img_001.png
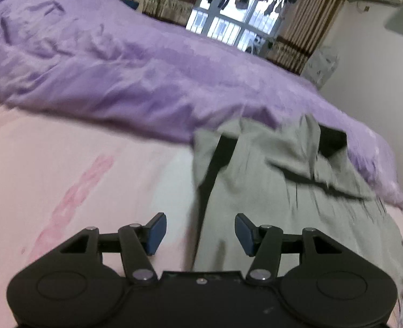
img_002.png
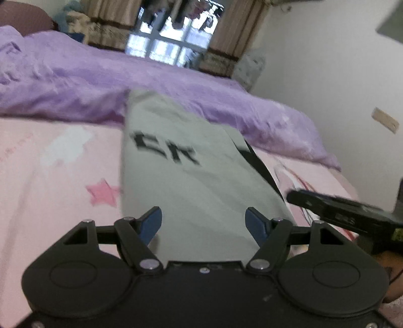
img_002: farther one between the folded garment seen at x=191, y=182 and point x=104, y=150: point x=104, y=150
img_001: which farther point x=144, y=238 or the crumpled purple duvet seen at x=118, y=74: crumpled purple duvet seen at x=118, y=74
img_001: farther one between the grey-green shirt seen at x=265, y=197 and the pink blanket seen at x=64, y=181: grey-green shirt
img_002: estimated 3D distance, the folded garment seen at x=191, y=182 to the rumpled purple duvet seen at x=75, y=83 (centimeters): 42.3
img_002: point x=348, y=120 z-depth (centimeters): 117.1
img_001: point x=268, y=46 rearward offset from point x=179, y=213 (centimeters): 185.8
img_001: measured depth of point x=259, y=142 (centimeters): 32.8
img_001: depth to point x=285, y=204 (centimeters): 24.6
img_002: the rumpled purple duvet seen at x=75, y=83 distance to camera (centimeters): 37.7
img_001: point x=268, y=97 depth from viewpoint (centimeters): 48.5
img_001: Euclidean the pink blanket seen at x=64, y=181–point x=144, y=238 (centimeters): 15.8
